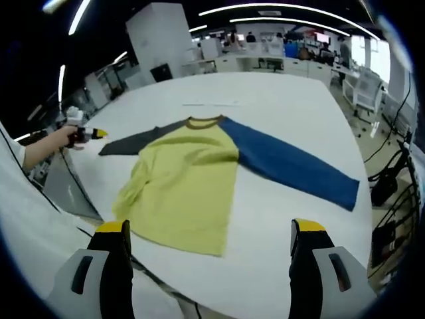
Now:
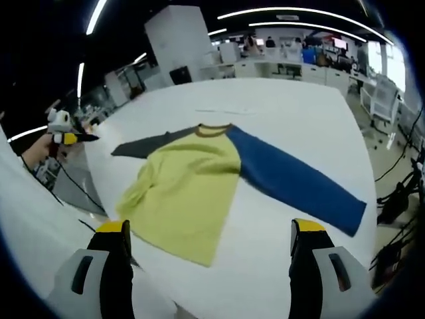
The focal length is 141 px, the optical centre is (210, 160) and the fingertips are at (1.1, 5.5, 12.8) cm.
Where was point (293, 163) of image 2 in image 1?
[288, 149]
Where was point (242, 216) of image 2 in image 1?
[246, 203]
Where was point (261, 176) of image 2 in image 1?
[261, 162]
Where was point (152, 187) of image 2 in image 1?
[147, 184]
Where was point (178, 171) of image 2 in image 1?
[175, 165]
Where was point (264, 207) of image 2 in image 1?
[267, 192]
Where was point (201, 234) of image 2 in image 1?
[207, 226]
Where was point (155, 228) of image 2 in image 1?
[156, 225]
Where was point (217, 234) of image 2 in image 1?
[224, 224]
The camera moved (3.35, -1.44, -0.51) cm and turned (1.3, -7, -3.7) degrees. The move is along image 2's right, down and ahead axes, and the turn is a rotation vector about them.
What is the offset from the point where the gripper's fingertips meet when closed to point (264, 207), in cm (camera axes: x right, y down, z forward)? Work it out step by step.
In image 1: (267, 192)
Lens distortion: small
Without the rotation = (267, 192) rotated by (-1.3, 7, 3.7) degrees = (286, 202)
Shift in x = 286 - 264 = 22 px
Pixels from centre = 286 - 210 = 76 px
Depth = (focal length · move right - pixels from centre · move ahead) / shift = (141 · 3.35 - 76 · (-0.51)) / 22 = (472.35 - (-38.76)) / 22 = 511.11 / 22 = 23.2 cm
Right of the camera ≈ 9.8 cm
Down from the camera ≈ 8.6 cm
Offset = (right, down, depth) - fingertips = (9.8, 8.6, 23.2) - (1.1, 5.5, 12.8) = (8.7, 3.1, 10.4) cm
Is that point where the fingertips would close? no
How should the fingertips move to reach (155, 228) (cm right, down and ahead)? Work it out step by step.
In image 1: (156, 225)
Lens distortion: too large to triangulate
Depth by eye ≈ 25.6 cm
Right of the camera ≈ -11.7 cm
Down from the camera ≈ 14.5 cm
Offset = (right, down, depth) - fingertips = (-11.7, 14.5, 25.6) - (1.1, 5.5, 12.8) = (-12.8, 9.0, 12.8) cm
Is that point where the fingertips would close? no
